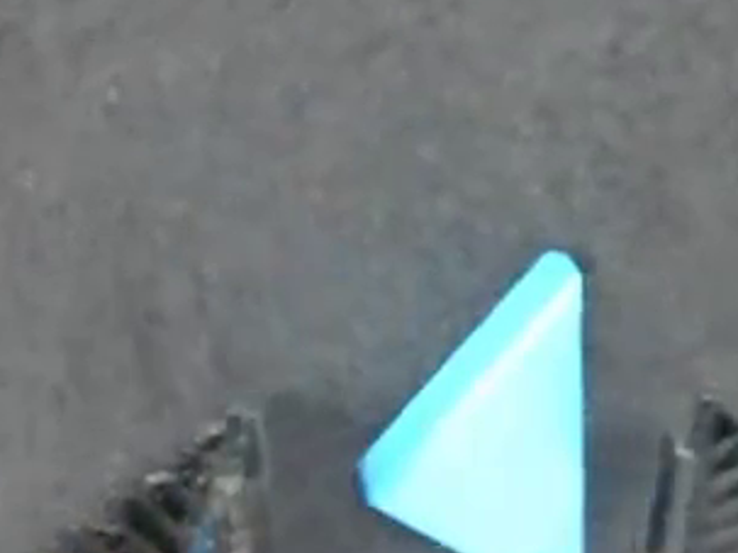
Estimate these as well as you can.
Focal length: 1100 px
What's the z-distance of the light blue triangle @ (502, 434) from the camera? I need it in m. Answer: I'd estimate 0.13 m.
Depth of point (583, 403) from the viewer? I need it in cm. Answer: The depth is 14 cm.
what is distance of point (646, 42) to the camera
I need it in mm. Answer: I'd say 123 mm.
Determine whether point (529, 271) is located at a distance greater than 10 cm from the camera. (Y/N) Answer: Y
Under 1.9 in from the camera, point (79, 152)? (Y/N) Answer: N
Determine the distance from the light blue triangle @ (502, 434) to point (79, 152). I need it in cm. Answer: roughly 6 cm
